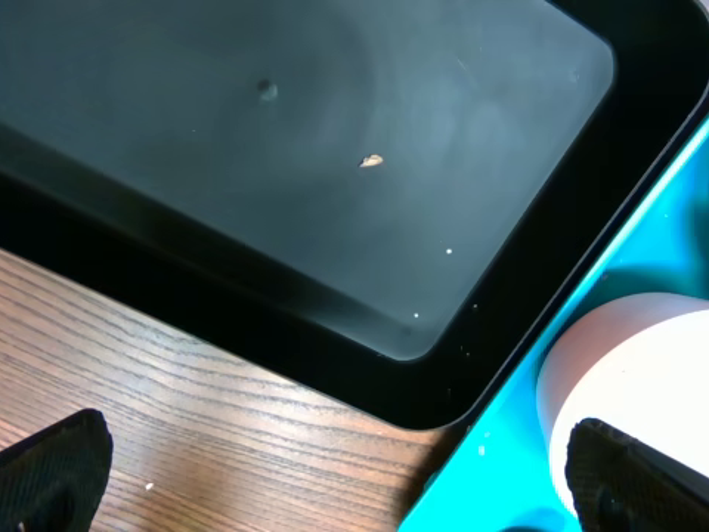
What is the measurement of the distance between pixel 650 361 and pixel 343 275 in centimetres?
12.8

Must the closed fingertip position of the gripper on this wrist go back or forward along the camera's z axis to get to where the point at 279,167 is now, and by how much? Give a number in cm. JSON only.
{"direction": "forward", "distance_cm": 10.6}

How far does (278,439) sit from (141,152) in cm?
15.7

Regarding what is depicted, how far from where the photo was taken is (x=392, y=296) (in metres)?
0.224

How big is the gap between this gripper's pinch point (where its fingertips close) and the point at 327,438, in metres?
0.169

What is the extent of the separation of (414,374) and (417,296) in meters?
0.039

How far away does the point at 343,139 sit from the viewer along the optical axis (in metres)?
0.199

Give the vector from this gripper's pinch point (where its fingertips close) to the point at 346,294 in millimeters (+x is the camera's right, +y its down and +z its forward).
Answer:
(0, -21, 128)

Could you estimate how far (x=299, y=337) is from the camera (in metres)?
0.220

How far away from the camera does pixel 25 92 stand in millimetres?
185

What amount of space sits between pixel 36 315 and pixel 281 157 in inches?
5.46

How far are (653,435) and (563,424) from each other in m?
0.038

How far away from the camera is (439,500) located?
0.880 feet

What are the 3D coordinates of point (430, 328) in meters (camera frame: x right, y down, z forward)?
(0.036, 0.030, 0.231)

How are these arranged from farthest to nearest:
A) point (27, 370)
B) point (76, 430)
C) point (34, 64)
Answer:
point (27, 370) > point (34, 64) > point (76, 430)

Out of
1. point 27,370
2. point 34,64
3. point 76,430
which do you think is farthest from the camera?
point 27,370

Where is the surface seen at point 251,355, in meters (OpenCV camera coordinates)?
(-0.041, 0.036, 0.189)

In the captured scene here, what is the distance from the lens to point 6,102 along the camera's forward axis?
0.186 meters

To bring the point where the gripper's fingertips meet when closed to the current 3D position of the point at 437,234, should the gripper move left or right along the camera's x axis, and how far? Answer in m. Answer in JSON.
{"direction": "right", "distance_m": 0.041}

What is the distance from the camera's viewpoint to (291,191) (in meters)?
0.205

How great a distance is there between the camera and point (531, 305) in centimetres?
19.6

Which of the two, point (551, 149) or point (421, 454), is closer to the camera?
point (551, 149)

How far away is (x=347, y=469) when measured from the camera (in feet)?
0.858

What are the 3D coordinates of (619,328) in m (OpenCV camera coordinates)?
(0.106, 0.025, 0.195)

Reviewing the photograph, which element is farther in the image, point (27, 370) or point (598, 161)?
point (27, 370)

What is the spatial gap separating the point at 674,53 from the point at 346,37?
0.387 feet

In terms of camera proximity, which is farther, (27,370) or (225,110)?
(27,370)
